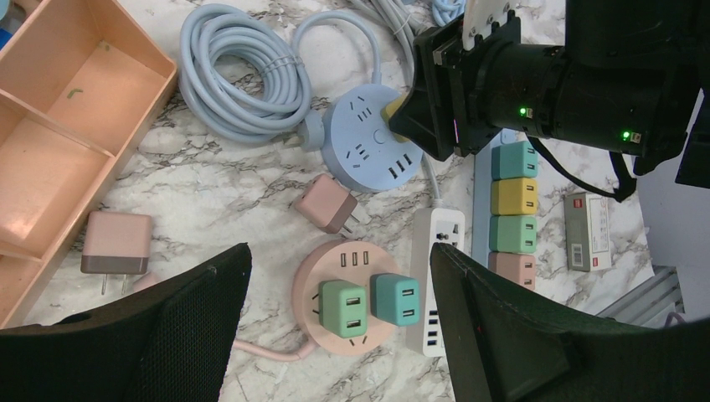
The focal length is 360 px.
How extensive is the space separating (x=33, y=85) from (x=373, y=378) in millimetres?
375

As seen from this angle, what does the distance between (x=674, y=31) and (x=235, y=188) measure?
0.306 m

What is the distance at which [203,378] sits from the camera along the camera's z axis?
102mm

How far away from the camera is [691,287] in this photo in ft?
2.150

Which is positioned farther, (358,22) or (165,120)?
(358,22)

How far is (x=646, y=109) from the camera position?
0.587 feet

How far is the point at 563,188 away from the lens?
54.3 centimetres

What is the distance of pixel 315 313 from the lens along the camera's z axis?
1.063 feet

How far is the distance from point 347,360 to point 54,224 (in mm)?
273

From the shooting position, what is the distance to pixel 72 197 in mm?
251

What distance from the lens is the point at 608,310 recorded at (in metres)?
0.584

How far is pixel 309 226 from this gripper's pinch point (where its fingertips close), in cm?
21.1

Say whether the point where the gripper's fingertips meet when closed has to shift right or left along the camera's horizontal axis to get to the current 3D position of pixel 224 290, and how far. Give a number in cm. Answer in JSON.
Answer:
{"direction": "left", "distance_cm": 3.6}

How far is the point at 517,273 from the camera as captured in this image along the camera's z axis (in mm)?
389

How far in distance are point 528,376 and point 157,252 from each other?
0.983 feet

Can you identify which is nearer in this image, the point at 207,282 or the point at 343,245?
the point at 207,282

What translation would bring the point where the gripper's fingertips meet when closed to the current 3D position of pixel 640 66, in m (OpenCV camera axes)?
(0.143, -0.085, 0.023)

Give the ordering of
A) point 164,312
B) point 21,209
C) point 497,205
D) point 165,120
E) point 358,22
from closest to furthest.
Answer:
1. point 164,312
2. point 21,209
3. point 165,120
4. point 358,22
5. point 497,205

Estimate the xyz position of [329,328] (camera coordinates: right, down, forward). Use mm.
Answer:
(-24, 103, 303)

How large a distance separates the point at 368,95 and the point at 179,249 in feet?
0.739

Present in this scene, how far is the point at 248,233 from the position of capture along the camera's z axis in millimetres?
329

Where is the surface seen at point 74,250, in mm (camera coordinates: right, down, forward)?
(-213, 34, 270)

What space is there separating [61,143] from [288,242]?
7.35 inches

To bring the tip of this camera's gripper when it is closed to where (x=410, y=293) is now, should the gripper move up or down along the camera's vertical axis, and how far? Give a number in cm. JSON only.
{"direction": "down", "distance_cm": 5.8}

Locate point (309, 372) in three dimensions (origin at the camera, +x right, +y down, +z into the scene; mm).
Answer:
(-47, 161, 349)

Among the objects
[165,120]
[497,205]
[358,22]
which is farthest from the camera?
[497,205]

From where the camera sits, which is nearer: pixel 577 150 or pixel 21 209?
pixel 21 209
